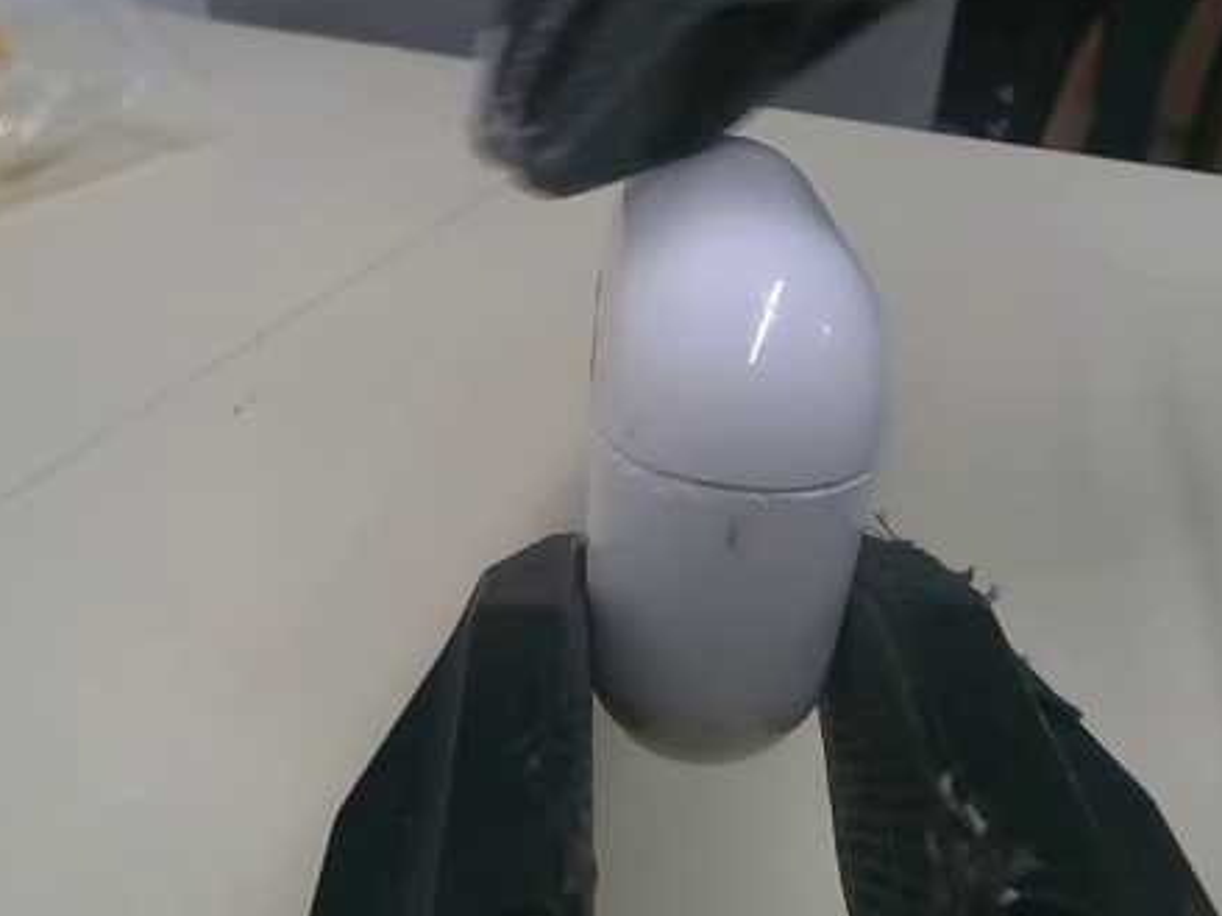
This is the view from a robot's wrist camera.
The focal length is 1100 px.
**0.8 cm of clearance, enough for the case? True or false?**
false

**Longest visible extent of the case (cm)? Leave out the unit.**
5

